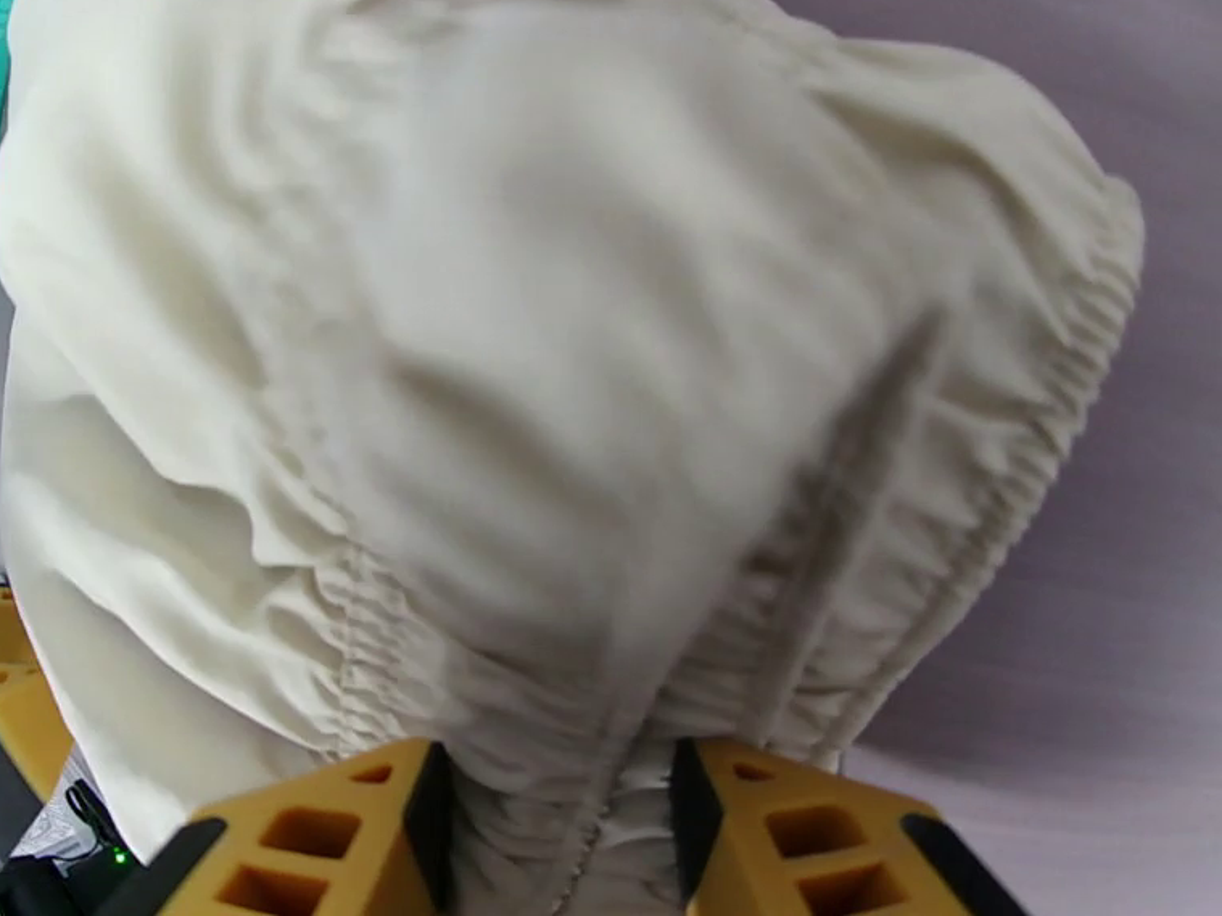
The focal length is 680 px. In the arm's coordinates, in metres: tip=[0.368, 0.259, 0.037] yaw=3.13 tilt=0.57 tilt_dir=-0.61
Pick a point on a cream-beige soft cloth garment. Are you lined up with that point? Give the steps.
Cream-beige soft cloth garment: pixel (553, 356)
Where the gripper would land: (593, 770)
Error right in the image ≈ -0.005 m
Error up in the image ≈ 0.059 m
Image right, in the arm's axes = (cos(yaw), sin(yaw)) = (cos(3.13), sin(3.13)) = (-1.000, 0.012)
Image up, in the arm's axes = (-sin(yaw), cos(yaw)) = (-0.012, -1.000)
Move = error right × image right + error up × image up = -0.005 × (-1.000, 0.012) + 0.059 × (-0.012, -1.000) = (0.004, -0.059) m
Target = tip + move = (0.368, 0.259) + (0.004, -0.059) = (0.372, 0.200) m
Length of the move = √(0.004² + (-0.059)²) = 0.059 m
Lined up (within 0.02 m)? 0.059 ≥ 0.02, so no
